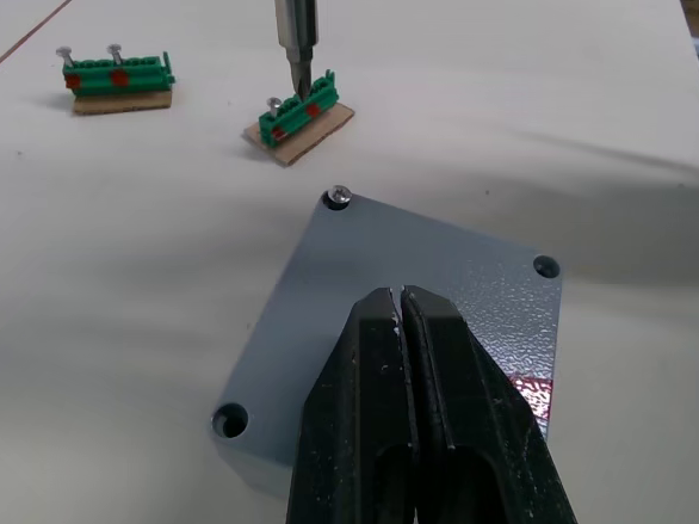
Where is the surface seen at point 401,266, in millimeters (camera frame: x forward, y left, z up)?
(120, -13, -1)

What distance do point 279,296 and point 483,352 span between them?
54 mm

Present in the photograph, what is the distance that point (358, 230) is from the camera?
0.127m

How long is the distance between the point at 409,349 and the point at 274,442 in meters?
0.037

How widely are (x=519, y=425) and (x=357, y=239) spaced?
0.071 m

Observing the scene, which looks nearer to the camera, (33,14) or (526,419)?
(526,419)

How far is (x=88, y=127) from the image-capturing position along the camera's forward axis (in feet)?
0.722

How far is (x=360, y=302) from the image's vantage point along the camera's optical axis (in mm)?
94

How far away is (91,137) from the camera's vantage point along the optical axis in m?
0.216

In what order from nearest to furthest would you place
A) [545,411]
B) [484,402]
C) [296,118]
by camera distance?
1. [484,402]
2. [545,411]
3. [296,118]

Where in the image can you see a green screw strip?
(298, 109)

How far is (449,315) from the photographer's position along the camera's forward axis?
0.263 feet

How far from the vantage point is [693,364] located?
180 millimetres

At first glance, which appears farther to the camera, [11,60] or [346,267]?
[11,60]

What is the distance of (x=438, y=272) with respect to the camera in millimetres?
120

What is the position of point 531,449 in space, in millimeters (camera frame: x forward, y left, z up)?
(60, -24, -24)

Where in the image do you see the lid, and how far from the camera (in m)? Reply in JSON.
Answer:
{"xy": [382, 253], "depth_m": 0.122}

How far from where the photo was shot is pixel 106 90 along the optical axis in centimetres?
22.4
